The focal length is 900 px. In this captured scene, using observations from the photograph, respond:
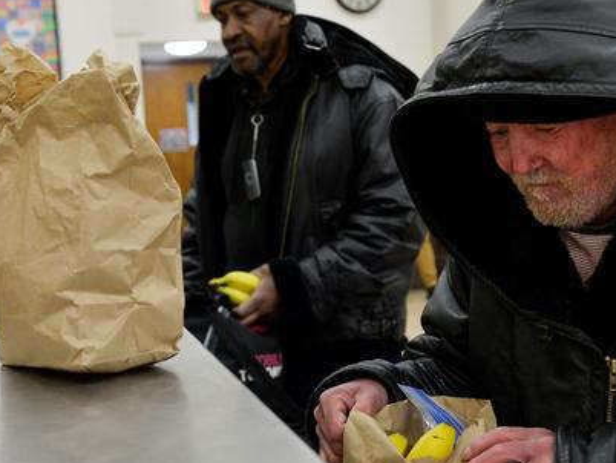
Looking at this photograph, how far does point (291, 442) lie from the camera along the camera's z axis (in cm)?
66

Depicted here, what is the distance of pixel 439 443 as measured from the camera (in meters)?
1.05

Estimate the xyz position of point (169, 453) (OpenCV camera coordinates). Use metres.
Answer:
(-0.10, 0.16, 0.66)

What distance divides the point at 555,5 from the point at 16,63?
0.70 m

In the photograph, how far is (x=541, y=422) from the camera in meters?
1.34

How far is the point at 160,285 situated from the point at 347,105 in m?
1.67

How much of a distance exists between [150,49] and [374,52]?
5.03 meters

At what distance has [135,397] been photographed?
0.83 meters

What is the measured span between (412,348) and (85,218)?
84 cm

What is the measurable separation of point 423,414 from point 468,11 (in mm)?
6483

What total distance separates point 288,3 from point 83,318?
1967 millimetres

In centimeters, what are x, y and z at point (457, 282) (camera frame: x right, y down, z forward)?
(25, 9, 155)

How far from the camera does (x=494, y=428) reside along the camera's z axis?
1153 mm

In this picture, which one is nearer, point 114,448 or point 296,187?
point 114,448

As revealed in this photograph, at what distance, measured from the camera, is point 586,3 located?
1.19 metres

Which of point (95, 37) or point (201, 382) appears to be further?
point (95, 37)

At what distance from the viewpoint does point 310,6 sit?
7468 millimetres

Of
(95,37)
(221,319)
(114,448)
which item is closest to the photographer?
(114,448)

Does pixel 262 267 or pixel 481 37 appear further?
pixel 262 267

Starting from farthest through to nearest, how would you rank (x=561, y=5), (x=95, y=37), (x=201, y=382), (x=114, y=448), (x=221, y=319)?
(x=95, y=37) > (x=221, y=319) > (x=561, y=5) > (x=201, y=382) > (x=114, y=448)

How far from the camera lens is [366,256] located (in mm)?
2476

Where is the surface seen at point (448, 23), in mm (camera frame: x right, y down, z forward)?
(1144, -1697, 7449)

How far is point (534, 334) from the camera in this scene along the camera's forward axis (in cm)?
135
